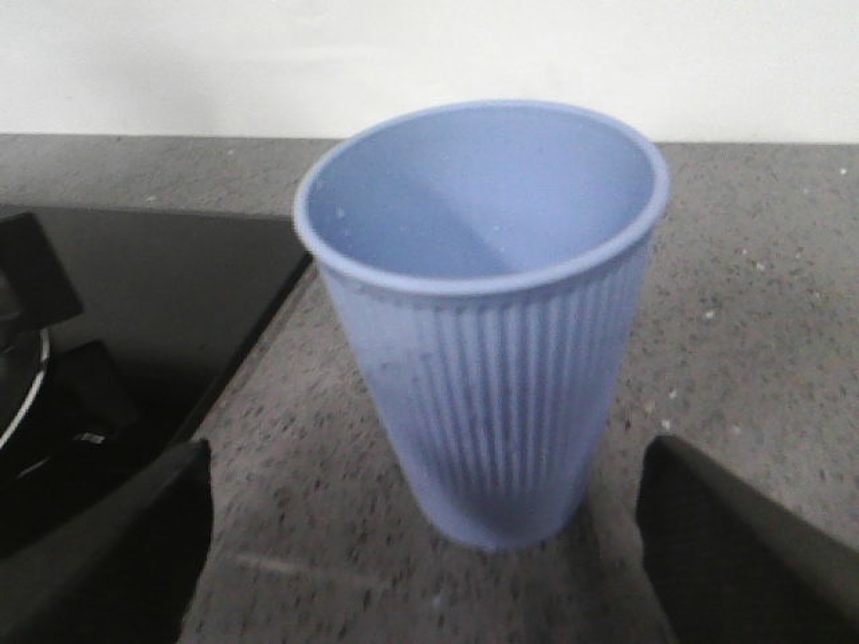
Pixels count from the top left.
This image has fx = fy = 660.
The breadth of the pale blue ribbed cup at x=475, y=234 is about 2.7in.
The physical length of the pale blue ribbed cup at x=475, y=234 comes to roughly 4.1in.
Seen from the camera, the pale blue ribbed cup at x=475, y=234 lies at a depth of 7.3in.
